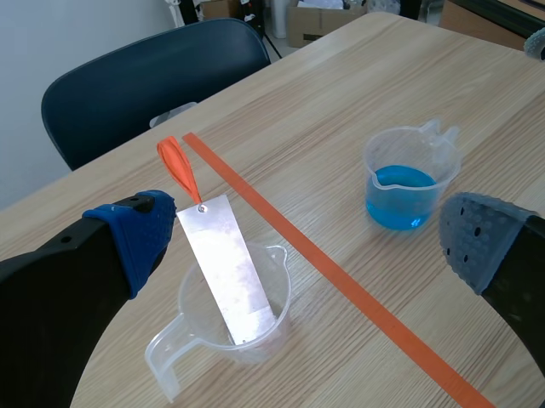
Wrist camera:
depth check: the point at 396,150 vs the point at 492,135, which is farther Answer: The point at 492,135.
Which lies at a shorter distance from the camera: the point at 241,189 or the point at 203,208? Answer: The point at 203,208.
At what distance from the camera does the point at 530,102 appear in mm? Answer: 490 mm.
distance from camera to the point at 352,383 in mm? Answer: 292 mm.
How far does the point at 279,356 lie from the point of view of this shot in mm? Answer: 314 mm.
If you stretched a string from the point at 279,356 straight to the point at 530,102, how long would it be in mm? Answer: 509 mm.
